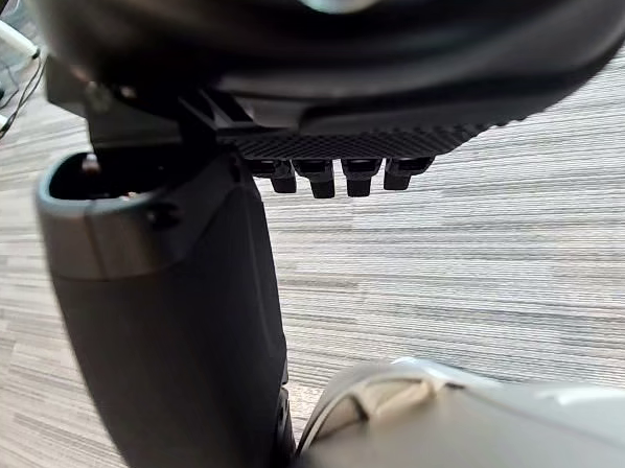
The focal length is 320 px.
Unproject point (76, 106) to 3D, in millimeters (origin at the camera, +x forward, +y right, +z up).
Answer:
(50, -36, 20)

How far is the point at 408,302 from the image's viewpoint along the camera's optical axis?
1.911 ft

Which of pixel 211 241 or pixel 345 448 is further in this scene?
pixel 345 448

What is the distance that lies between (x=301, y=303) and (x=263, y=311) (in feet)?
1.99

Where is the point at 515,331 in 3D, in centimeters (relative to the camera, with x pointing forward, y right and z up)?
(50.7, 33.7, -16.2)

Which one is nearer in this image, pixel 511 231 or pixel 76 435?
pixel 511 231

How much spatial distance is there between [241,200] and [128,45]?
0.096ft

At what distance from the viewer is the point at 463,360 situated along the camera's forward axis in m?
0.52

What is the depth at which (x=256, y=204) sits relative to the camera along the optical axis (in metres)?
0.07

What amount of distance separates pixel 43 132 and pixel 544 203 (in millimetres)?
1599

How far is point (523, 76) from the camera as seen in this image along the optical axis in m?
0.05

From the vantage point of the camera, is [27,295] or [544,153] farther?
[27,295]

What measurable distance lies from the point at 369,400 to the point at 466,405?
0.168ft

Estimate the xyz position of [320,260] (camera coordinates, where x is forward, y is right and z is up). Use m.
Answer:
(0.672, 0.018, -0.057)

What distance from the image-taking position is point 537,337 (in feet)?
1.62

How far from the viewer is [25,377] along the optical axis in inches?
35.49

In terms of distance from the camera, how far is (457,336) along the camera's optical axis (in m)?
0.54

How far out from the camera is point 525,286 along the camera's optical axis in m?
0.52

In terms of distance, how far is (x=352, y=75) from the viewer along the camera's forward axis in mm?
47

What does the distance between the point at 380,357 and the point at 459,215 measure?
30.5 cm

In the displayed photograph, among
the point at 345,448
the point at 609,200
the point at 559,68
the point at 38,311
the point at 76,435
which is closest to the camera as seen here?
the point at 559,68

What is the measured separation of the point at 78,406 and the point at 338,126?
3.449ft

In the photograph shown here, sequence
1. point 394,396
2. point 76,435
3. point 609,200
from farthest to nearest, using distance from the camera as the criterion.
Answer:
1. point 76,435
2. point 609,200
3. point 394,396
